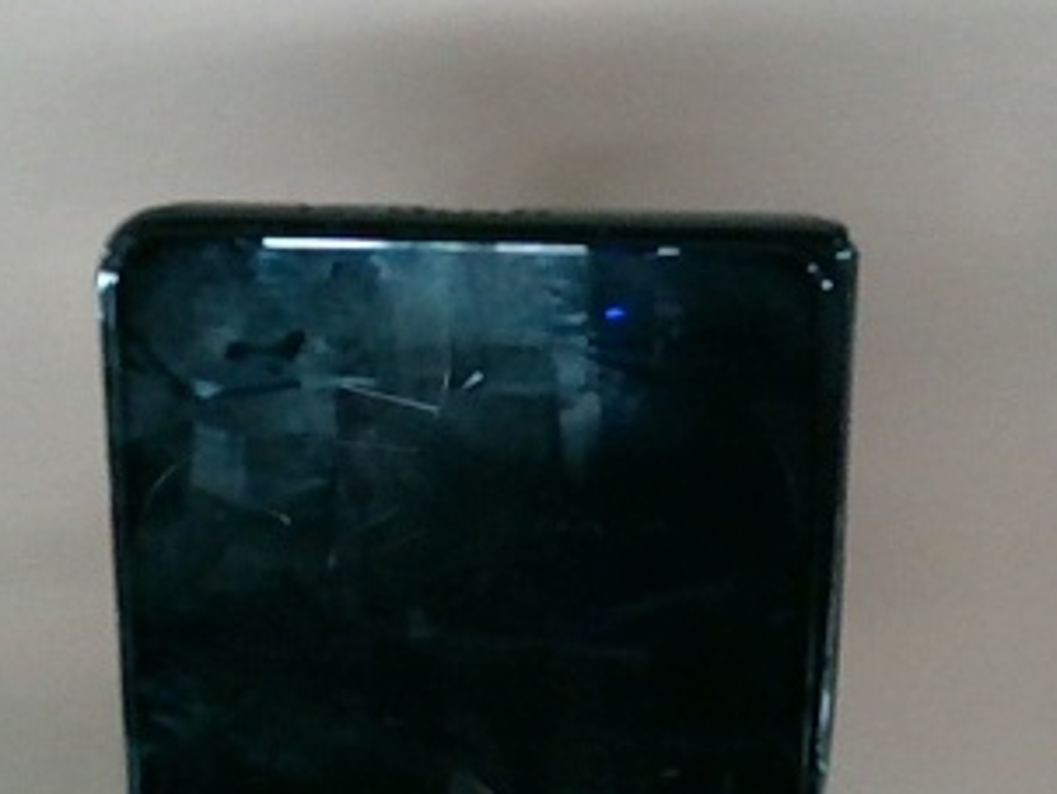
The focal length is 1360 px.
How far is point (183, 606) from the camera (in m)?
0.129
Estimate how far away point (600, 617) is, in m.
0.125
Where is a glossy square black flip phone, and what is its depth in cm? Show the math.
Pixel: (484, 484)
Opposite edges: (127, 699), (827, 699)
Span in pixels = 827 - 127 = 700 px
Physical span ≈ 6.7 cm
Depth = focal length · physical span / span in pixels = 1360 · 6.7 / 700 = 13.0 cm
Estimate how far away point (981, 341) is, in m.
0.272
